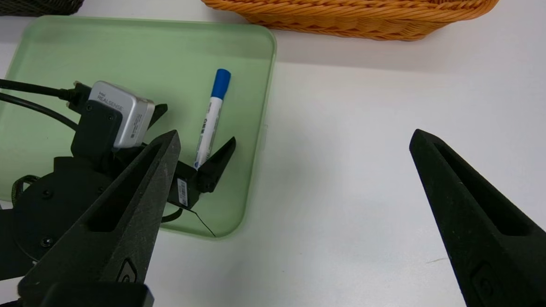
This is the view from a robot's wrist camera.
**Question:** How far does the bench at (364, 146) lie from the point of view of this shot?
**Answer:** About 13.5 in from the camera.

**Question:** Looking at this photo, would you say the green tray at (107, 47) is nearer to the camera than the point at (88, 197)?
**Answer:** No

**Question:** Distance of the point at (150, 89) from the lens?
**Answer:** Depth: 15.6 in.

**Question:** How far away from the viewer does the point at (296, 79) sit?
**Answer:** It's about 14.8 in away.

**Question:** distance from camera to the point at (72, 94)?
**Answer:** 9.2 in or so.

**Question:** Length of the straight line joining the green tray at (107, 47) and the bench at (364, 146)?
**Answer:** My estimate is 14.8 in.

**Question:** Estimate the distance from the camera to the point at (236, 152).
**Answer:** Looks like 14.1 in.

